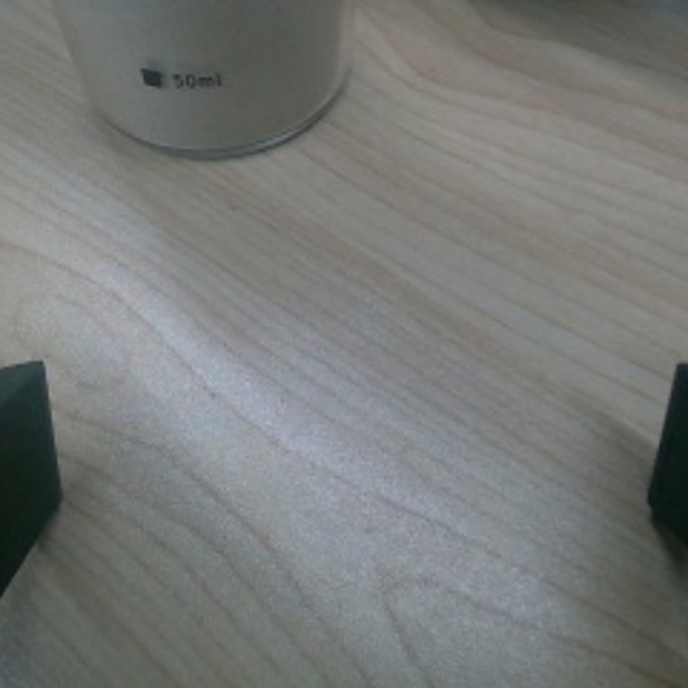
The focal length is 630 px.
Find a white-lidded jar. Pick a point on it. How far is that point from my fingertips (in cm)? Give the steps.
Where the fingertips would meet: pixel (346, 380), depth ≈ 11.2 cm
White-lidded jar: pixel (210, 73), depth ≈ 11.0 cm
Forward = object depth - fingertip depth = 11.0 - 11.2 = -0.2 cm
Right of the fingertips ≈ -2.4 cm
Down from the fingertips ≈ -5.5 cm
Total distance = √(forward² + right² + down²) = √((-0.2)² + (-2.4)² + (-5.5)²) = 6.0 cm
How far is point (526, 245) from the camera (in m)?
0.117
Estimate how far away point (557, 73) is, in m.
0.138
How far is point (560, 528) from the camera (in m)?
0.092
